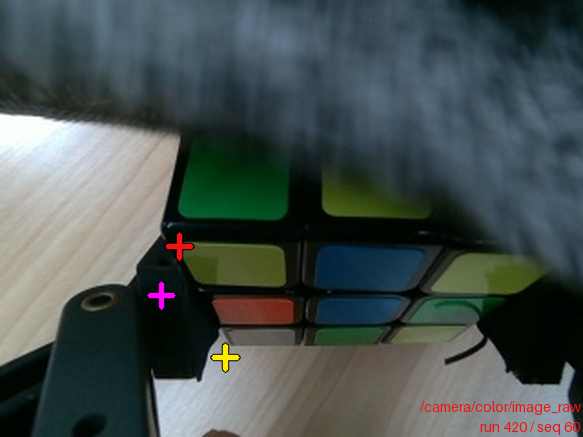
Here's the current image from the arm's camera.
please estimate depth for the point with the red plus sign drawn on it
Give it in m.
approx. 0.060 meters
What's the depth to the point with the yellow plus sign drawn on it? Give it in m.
approx. 0.134 meters
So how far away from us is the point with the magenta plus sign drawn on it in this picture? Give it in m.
approx. 0.071 meters
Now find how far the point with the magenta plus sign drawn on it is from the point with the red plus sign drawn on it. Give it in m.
approx. 0.016 meters
